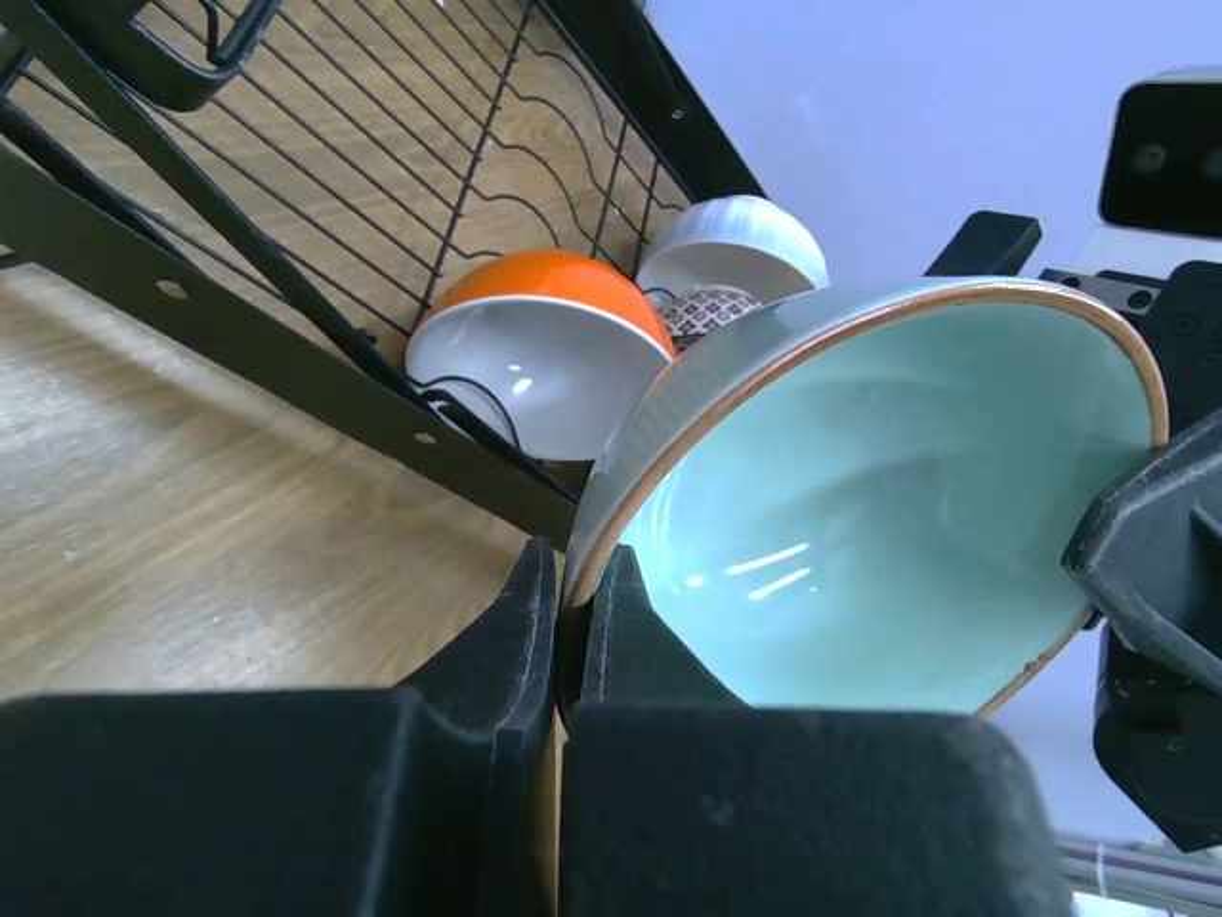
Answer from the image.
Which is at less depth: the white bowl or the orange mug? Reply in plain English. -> The orange mug is closer.
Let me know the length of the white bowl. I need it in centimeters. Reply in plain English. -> My estimate is 9.6 cm.
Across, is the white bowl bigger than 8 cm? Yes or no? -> No
